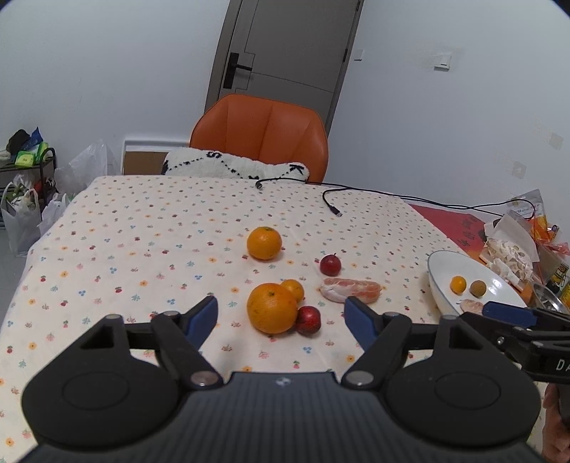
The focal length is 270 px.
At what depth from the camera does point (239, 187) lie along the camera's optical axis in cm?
47.9

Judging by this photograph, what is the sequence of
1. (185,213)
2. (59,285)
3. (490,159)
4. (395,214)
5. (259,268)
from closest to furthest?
(59,285) < (259,268) < (185,213) < (395,214) < (490,159)

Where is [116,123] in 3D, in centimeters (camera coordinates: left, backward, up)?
(102.0, -127.3, 70.3)

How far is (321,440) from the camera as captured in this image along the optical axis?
0.131ft

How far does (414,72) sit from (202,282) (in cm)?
142.3

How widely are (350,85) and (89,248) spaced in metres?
1.813

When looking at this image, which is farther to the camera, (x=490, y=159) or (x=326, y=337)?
(x=490, y=159)

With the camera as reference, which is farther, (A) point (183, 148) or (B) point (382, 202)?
(A) point (183, 148)

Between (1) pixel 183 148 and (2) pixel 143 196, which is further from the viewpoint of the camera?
(1) pixel 183 148

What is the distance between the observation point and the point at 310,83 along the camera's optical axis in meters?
1.570

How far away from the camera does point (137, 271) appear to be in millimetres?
233

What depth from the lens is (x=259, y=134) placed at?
90.4 cm

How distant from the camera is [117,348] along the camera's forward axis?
0.065m

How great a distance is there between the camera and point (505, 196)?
2.357 ft

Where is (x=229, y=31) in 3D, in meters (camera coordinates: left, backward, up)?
(0.323, -1.206, 1.236)

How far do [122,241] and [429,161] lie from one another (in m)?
1.221

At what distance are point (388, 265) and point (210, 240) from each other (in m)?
0.245

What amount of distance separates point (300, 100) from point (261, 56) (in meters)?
0.412

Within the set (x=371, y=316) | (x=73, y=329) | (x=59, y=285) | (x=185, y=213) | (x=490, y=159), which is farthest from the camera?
(x=490, y=159)

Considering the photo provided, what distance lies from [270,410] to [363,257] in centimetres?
33.1

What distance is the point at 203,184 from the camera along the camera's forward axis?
1.481 feet

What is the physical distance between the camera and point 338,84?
1.625 metres

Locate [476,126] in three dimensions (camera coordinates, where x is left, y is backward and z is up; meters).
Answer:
(-0.792, -0.802, 0.459)
